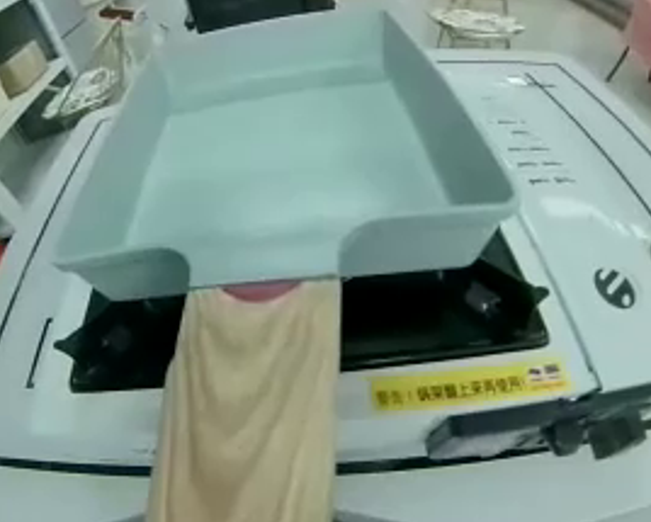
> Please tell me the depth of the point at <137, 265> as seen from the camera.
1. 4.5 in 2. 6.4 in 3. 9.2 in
1
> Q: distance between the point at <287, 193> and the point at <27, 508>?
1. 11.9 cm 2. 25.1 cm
2
